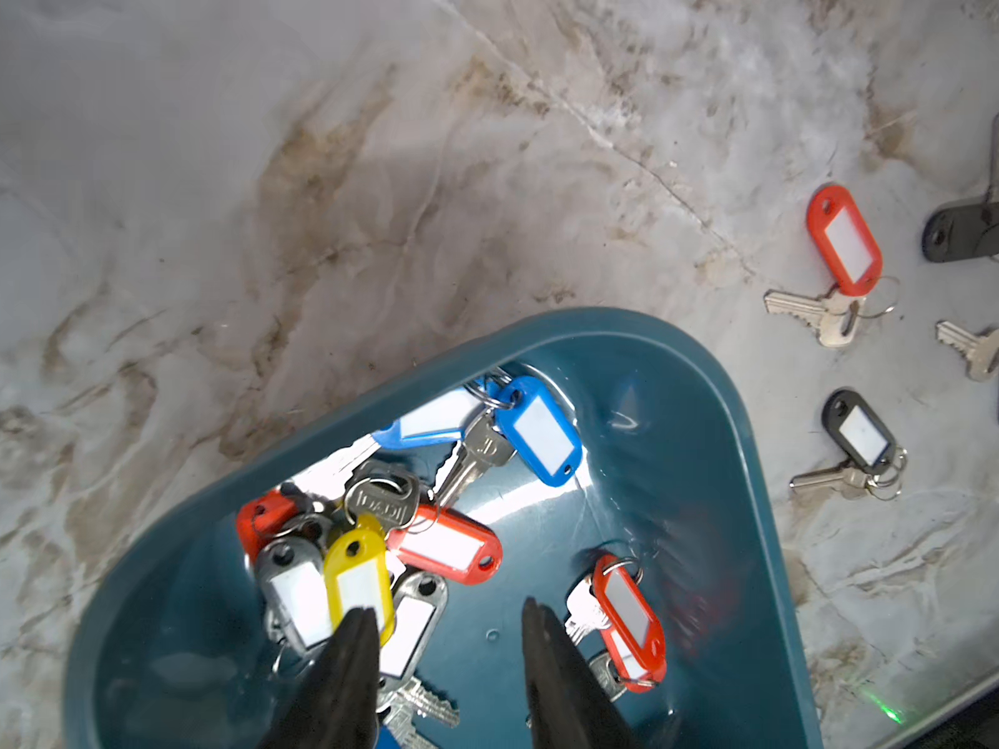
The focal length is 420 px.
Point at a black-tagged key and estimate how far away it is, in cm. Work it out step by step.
Location: (853, 425)
Edges: (840, 447), (877, 416)
Apparent size = sqrt((877 - 840)^2 + (447 - 416)^2) = 48 px
Real size ≈ 2.3 cm
Distance = focal length * real size / apparent size = 420 * 2.3 / 48 = 20.1 cm
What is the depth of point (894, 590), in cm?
23.7
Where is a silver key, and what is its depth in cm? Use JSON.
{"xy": [487, 450], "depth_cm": 15.3}
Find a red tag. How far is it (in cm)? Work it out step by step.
Location: (836, 225)
Edges: (818, 191), (871, 290)
Apparent size = sqrt((871 - 818)^2 + (290 - 191)^2) = 112 px
Real size ≈ 5.0 cm
Distance = focal length * real size / apparent size = 420 * 5.0 / 112 = 18.8 cm
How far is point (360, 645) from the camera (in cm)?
8.1
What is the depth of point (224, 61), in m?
0.118
